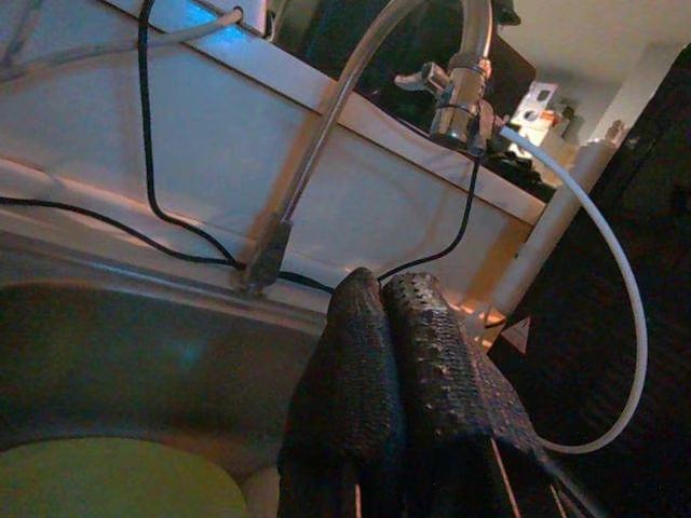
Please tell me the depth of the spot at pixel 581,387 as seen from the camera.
It's 44.4 centimetres away.
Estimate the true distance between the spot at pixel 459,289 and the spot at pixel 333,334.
It comes to 60.8 centimetres.
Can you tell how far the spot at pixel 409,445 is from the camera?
5.8 centimetres.
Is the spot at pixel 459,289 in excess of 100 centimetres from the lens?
no
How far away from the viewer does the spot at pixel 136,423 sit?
I'd estimate 41.8 centimetres.
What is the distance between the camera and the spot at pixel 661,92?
43.9 centimetres or so.
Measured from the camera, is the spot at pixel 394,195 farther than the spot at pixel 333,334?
yes
